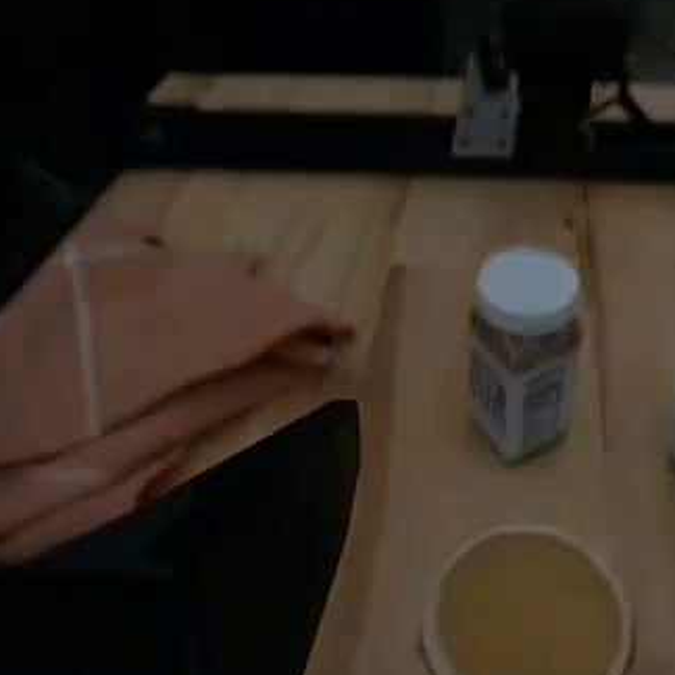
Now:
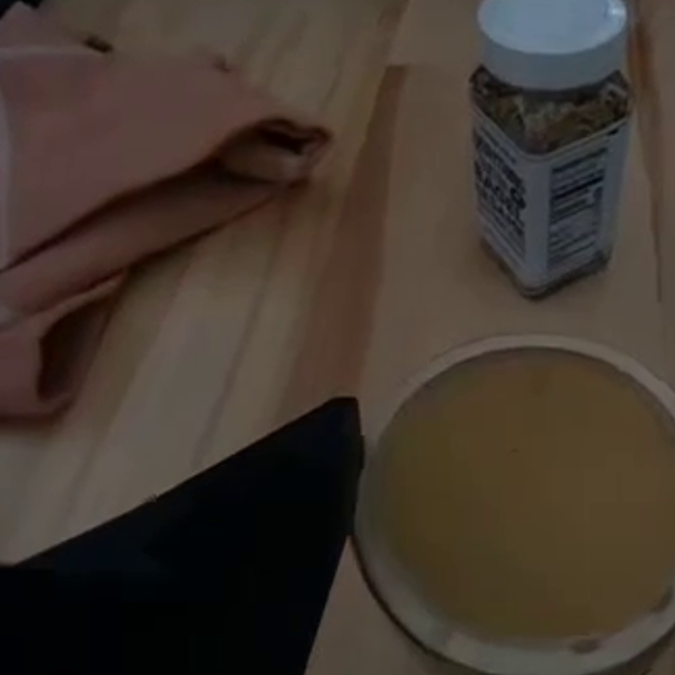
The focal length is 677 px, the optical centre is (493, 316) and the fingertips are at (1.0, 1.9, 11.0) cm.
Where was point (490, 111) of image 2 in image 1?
[484, 339]
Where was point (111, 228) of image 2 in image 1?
[182, 405]
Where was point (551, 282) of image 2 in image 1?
[524, 453]
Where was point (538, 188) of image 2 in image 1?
[516, 395]
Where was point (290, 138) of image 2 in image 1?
[325, 335]
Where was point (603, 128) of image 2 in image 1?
[563, 351]
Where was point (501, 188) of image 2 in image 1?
[488, 390]
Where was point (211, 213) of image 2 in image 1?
[259, 393]
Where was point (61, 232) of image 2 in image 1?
[145, 409]
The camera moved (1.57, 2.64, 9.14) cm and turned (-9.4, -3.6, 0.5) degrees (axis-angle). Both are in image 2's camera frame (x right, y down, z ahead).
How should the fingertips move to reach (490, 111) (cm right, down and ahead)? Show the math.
In image 1: (484, 339)
Lens distortion: small
Corrected for the turn = (484, 339) rotated by (9.4, 3.6, -0.5) degrees = (526, 227)
Parallax in y = 227 − 111 = 116 px
Pixels from centre = 227 − 316 = -89 px
Depth = (focal length × move down − pixels from centre × move ahead) ÷ parallax = (677 × 2.64 − (-89) × 9.14) ÷ 116 = (1787.28 − (-813.46)) ÷ 116 = 2600.74 ÷ 116 = 22.4 cm
Right of the camera = (x − centre x) × depth ÷ focal length = (490 − 493) × 22.4 ÷ 677 = -0.1 cm
Down from the camera = (y − centre y) × depth ÷ focal length = (111 − 316) × 22.4 ÷ 677 = -6.8 cm
From the fingertips = (right, down, depth) − fingertips = (-0.1, -6.8, 22.4) − (1.0, 1.9, 11.0) = (-1.1, -8.7, 11.4) cm
Is that point where the fingertips would close? no
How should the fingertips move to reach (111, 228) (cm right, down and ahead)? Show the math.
In image 1: (182, 405)
Lens distortion: small
Corrected for the turn = (182, 405) rotated by (9.4, 3.6, -0.5) degrees = (235, 295)
Parallax in x = 235 − 111 = 124 px
Pixels from centre = 235 − 493 = -258 px
Depth = (focal length × move right − pixels from centre × move ahead) ÷ parallax = (677 × 1.57 − (-258) × 9.14) ÷ 124 = (1062.89 − (-2358.12)) ÷ 124 = 3421.01 ÷ 124 = 27.6 cm
Right of the camera = (x − centre x) × depth ÷ focal length = (111 − 493) × 27.6 ÷ 677 = -15.6 cm
Down from the camera = (y − centre y) × depth ÷ focal length = (228 − 316) × 27.6 ÷ 677 = -3.6 cm
From the fingertips = (right, down, depth) − fingertips = (-15.6, -3.6, 27.6) − (1.0, 1.9, 11.0) = (-16.6, -5.5, 16.6) cm
Is that point where the fingertips would close? no
